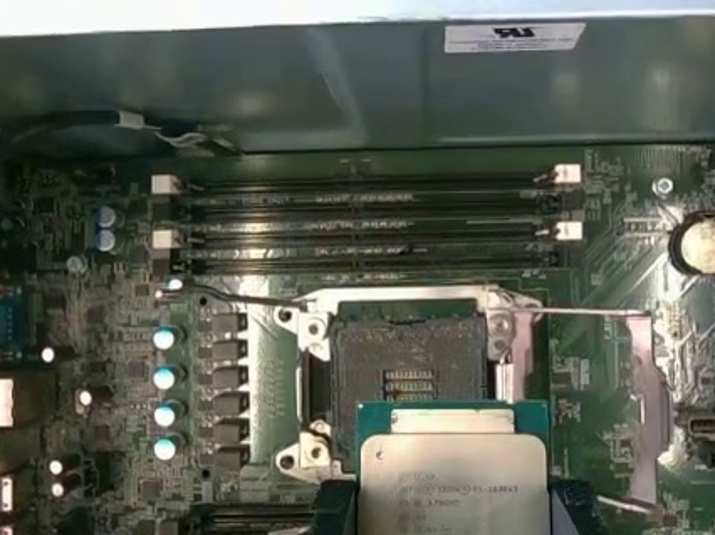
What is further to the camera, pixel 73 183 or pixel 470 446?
pixel 73 183

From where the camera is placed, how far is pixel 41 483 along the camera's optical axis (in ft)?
0.870

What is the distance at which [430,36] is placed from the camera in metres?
0.143

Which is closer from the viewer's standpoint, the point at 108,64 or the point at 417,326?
the point at 108,64

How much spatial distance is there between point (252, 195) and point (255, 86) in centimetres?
7.9

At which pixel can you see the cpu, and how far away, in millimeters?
(454, 519), 151 millimeters

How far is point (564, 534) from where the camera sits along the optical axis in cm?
13.3

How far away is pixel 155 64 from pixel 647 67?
0.126m

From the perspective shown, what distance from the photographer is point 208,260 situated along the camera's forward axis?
26.1cm

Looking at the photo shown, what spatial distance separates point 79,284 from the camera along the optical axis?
0.268 m

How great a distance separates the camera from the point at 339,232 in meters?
0.257

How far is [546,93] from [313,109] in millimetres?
70

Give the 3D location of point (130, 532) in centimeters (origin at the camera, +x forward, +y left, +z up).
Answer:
(26.4, 8.7, -10.2)

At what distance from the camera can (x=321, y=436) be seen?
25.3 centimetres

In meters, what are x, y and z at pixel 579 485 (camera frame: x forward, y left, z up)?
(0.145, -0.049, -0.048)

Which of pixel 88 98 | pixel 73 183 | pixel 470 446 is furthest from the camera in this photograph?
pixel 73 183

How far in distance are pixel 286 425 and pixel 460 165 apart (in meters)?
0.120

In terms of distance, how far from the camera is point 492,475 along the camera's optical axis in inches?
5.94
